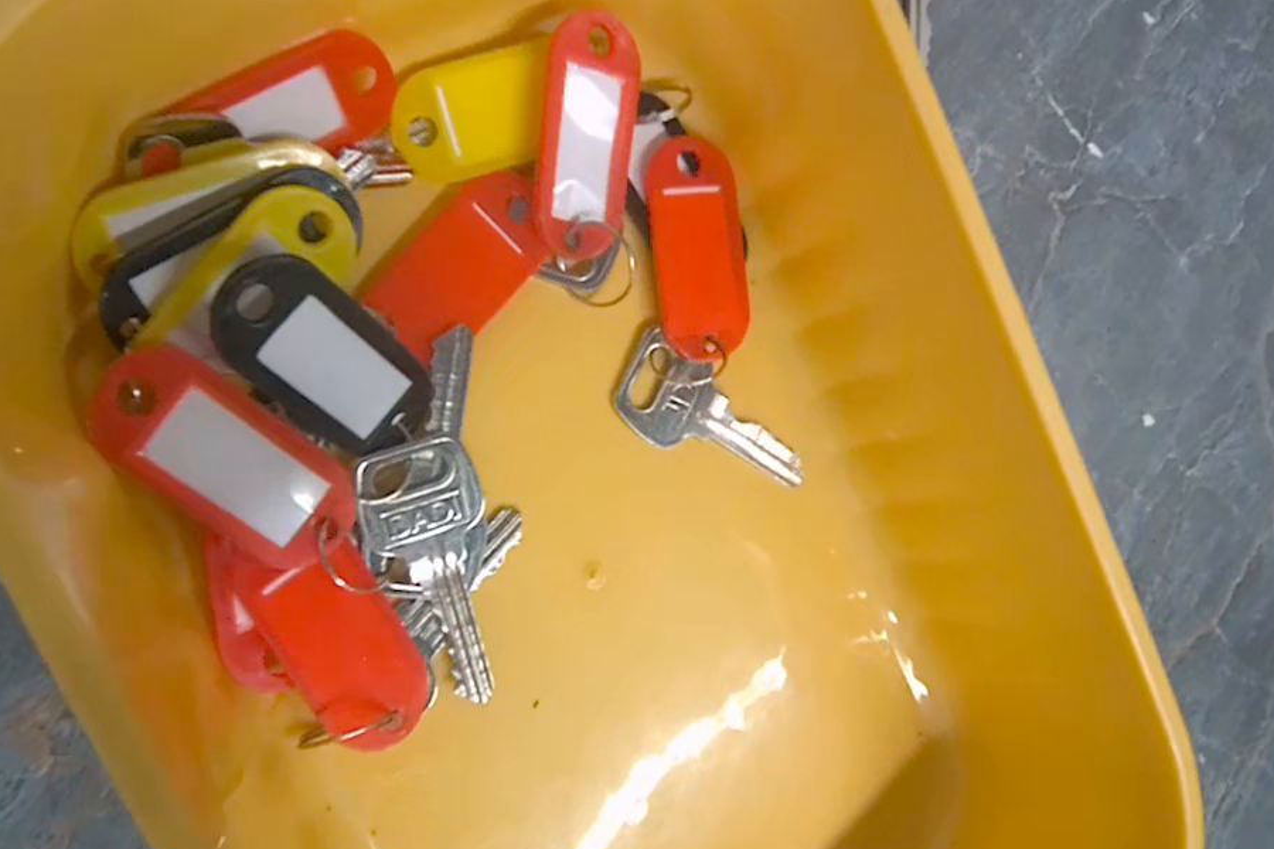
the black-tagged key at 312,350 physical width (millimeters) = 23
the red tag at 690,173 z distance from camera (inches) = 8.7
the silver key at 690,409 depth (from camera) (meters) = 0.221
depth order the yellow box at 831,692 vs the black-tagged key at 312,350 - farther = yellow box
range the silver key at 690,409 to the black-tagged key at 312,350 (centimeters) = 8.6
